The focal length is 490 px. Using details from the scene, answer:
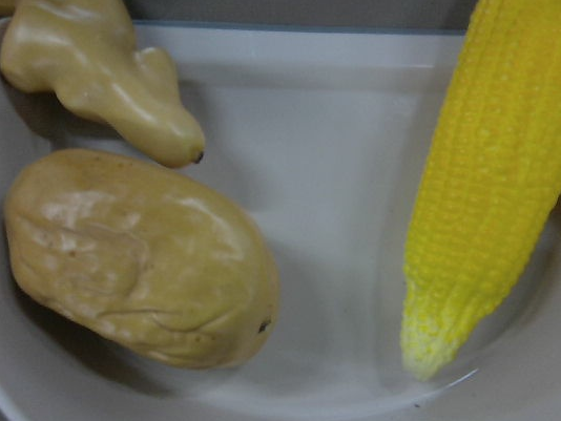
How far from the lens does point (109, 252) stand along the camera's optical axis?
0.437 feet

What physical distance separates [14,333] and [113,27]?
10.6 centimetres

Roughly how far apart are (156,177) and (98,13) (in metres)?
0.070

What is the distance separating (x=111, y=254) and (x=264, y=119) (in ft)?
0.296

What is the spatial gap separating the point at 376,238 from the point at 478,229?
1.80 inches

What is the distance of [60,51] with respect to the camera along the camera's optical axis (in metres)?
0.165

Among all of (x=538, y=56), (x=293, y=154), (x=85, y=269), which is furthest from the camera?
(x=293, y=154)

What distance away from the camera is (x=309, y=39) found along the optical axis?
201 millimetres

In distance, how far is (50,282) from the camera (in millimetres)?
135

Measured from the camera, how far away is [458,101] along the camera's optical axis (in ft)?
0.535

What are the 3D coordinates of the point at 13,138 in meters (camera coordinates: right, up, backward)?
(-0.097, 0.026, -0.182)

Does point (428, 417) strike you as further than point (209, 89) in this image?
No

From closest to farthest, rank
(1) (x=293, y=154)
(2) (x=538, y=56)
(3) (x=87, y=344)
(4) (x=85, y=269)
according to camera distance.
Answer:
(4) (x=85, y=269) → (2) (x=538, y=56) → (3) (x=87, y=344) → (1) (x=293, y=154)

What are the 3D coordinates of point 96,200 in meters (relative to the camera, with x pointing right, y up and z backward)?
(-0.051, 0.003, -0.137)

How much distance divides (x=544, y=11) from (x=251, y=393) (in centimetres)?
16.7

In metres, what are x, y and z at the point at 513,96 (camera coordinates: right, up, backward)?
(0.075, 0.037, -0.156)

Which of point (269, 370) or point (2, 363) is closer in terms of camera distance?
point (2, 363)

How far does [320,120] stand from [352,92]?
0.018m

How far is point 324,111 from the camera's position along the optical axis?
0.199m

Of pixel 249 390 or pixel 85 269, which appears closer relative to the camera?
pixel 85 269

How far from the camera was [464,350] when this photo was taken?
7.23 inches

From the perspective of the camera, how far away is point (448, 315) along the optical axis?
16.0 centimetres

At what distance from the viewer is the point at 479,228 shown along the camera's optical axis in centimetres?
15.5
